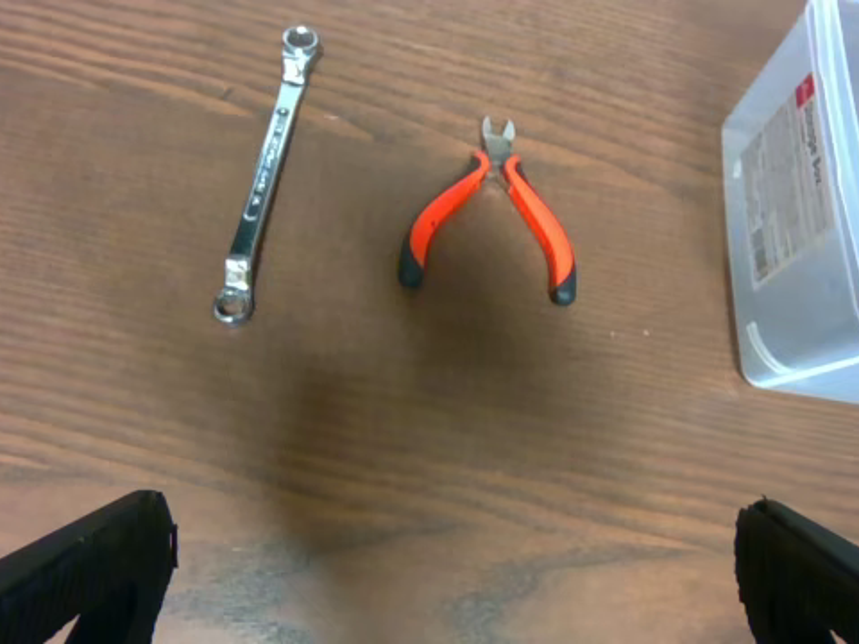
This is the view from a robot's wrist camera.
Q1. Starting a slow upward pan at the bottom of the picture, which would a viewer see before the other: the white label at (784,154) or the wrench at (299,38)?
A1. the white label

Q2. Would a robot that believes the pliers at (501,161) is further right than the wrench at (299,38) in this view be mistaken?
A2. no

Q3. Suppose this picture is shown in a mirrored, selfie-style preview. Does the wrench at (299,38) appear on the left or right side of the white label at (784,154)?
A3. right

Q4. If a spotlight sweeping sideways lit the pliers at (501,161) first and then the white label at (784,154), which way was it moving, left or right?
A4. right

